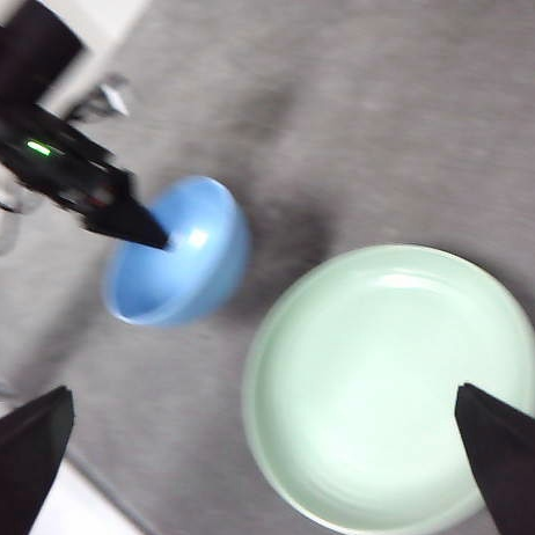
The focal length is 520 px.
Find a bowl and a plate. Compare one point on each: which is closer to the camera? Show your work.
Bowl: pixel (175, 261), depth ≈ 48.9 cm
Plate: pixel (394, 383), depth ≈ 36.9 cm
Comparison: 36.9 < 48.9
Closer: plate
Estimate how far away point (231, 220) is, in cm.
41.7
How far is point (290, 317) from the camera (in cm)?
41.1
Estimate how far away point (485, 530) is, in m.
0.309
